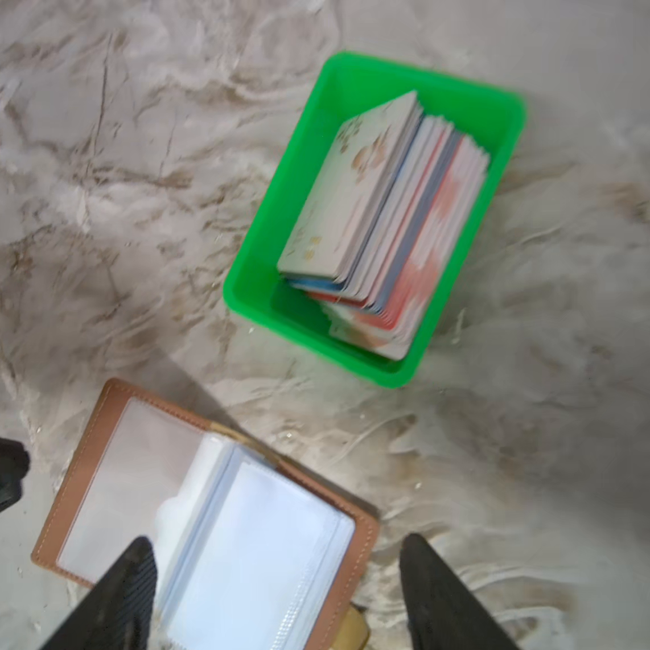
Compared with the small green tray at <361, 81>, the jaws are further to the left in the image.
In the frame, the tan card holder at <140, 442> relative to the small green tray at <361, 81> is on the left.
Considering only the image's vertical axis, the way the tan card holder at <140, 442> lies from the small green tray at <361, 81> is down.
